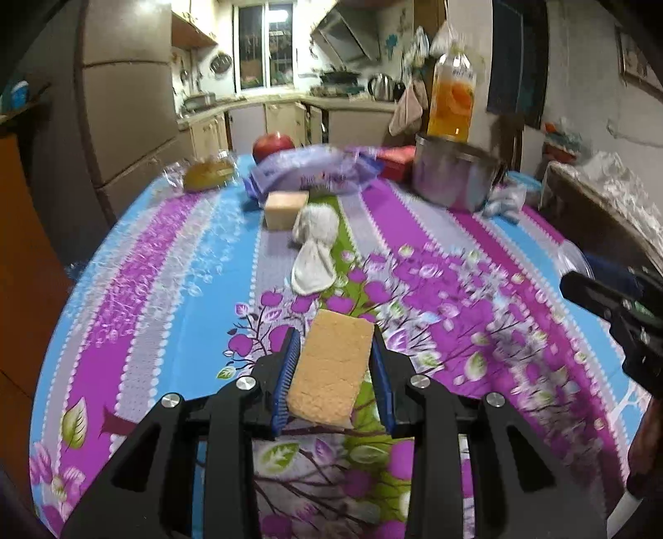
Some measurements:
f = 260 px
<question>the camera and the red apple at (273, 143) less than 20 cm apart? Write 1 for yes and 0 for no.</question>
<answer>0</answer>
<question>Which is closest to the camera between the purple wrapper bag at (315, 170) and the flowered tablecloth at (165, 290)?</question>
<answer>the flowered tablecloth</answer>
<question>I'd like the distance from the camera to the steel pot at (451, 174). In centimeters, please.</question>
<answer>around 30.7 cm</answer>
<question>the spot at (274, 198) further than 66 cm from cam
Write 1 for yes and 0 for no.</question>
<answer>0</answer>
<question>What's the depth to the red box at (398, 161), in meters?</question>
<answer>around 0.377 m</answer>
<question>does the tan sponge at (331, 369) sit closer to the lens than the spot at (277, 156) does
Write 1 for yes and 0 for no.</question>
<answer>1</answer>
